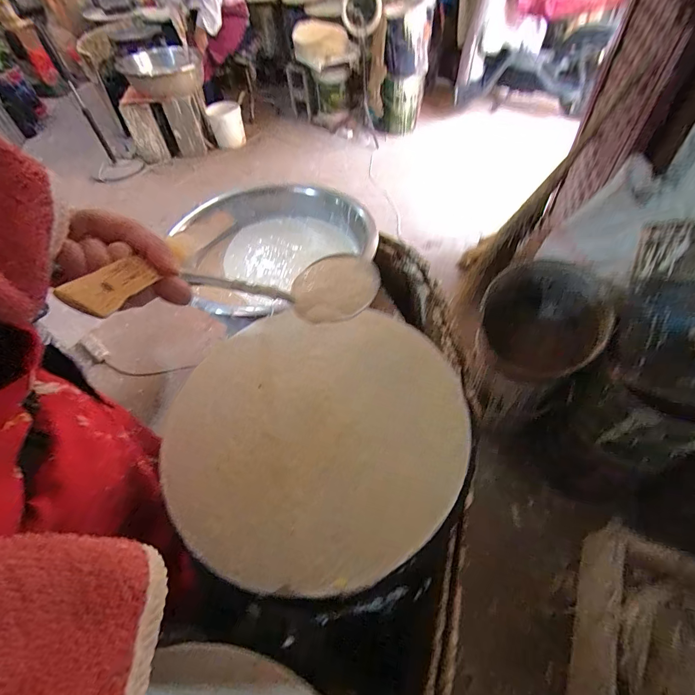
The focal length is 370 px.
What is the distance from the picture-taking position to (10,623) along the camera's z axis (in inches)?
5.44

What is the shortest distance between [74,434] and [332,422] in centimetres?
26.6

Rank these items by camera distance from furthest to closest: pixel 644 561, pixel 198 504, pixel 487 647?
pixel 487 647
pixel 644 561
pixel 198 504

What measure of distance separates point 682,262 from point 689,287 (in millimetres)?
48

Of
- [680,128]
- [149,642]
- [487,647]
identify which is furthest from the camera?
[680,128]

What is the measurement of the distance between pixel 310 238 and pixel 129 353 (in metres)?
1.120

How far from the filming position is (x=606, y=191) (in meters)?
1.163

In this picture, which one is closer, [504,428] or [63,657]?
[63,657]

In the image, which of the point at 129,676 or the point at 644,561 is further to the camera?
the point at 644,561

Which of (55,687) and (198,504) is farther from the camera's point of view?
(198,504)

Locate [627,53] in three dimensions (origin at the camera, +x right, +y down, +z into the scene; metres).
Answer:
(1.036, -1.089, 1.361)

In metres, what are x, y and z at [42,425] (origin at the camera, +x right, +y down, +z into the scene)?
(-0.283, 0.073, 0.341)

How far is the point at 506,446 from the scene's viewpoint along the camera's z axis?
125.0 centimetres

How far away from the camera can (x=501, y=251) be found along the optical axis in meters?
1.756

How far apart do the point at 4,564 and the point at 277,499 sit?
281mm

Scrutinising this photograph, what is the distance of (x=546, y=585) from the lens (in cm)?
106.1

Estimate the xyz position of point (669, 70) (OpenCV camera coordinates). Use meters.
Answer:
(0.937, -0.806, 1.067)

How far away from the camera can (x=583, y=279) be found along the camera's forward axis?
3.201 ft

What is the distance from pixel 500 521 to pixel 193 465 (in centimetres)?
111.5

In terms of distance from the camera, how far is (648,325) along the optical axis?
0.764 meters

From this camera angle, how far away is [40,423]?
34.2 centimetres

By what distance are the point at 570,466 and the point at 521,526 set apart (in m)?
0.256

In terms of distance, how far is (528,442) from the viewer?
1178 mm
